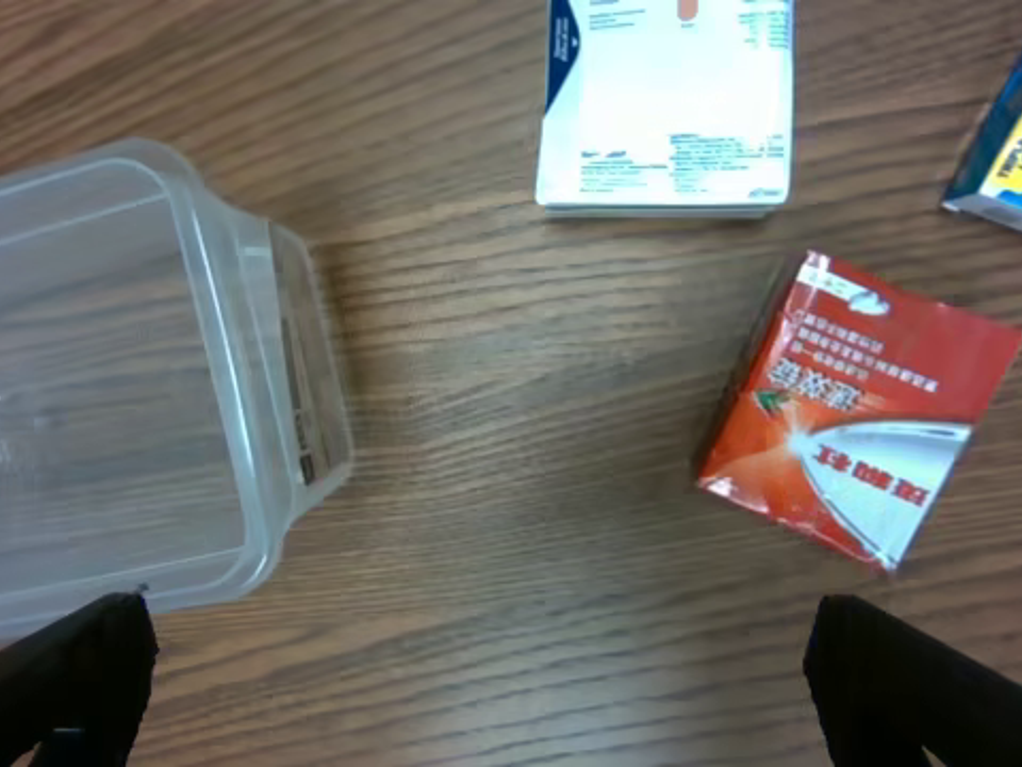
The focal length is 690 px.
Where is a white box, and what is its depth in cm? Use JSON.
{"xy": [669, 116], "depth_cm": 22.0}
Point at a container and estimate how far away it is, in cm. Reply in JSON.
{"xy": [67, 320], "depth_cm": 31.4}
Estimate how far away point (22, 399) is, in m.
0.322
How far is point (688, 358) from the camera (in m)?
0.261
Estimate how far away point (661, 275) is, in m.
0.261
